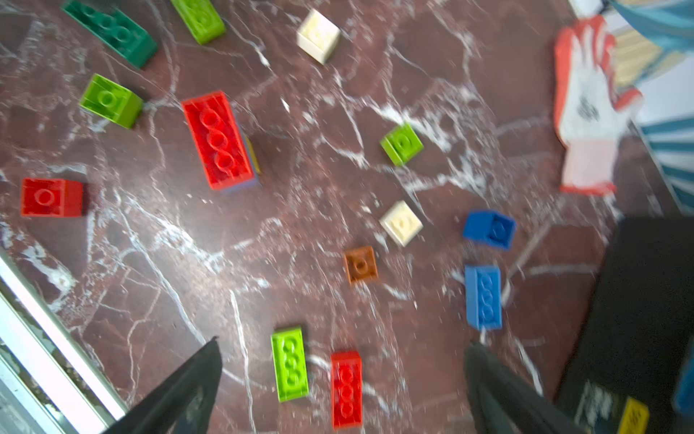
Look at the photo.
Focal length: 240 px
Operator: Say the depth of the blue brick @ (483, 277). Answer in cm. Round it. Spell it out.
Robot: twenty-nine centimetres
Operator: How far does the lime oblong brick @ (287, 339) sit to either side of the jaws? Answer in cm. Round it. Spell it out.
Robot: left: six centimetres
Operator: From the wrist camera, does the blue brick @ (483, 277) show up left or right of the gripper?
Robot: right
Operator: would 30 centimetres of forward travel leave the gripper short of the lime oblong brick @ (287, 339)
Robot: no
